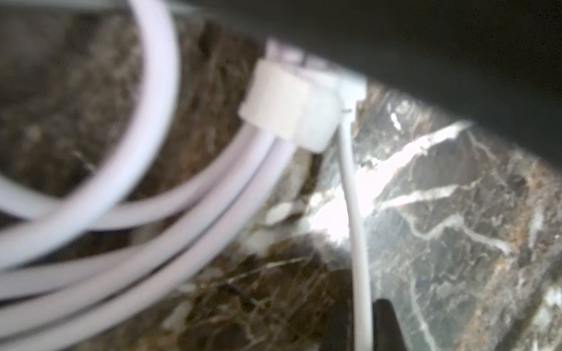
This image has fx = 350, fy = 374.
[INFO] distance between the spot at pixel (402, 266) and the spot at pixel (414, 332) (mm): 22
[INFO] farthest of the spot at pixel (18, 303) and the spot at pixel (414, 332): spot at pixel (414, 332)
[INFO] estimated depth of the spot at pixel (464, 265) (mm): 110
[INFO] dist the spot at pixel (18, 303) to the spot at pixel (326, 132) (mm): 62
